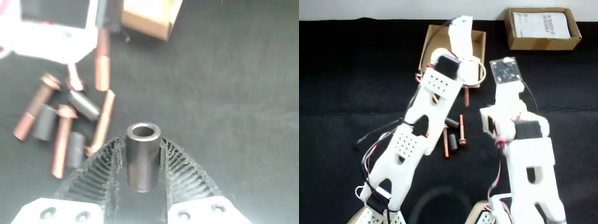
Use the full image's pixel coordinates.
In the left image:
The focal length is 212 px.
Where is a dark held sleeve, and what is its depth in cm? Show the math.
Location: (142, 156)
Edges: (143, 122), (143, 192)
Size in pixels = 192 - 122 = 70 px
Real size ≈ 4.2 cm
Distance from the camera = focal length * real size / size in pixels = 212 * 4.2 / 70 = 12.7 cm
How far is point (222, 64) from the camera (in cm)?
25.6
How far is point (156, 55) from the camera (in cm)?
25.7
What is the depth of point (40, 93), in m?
0.244
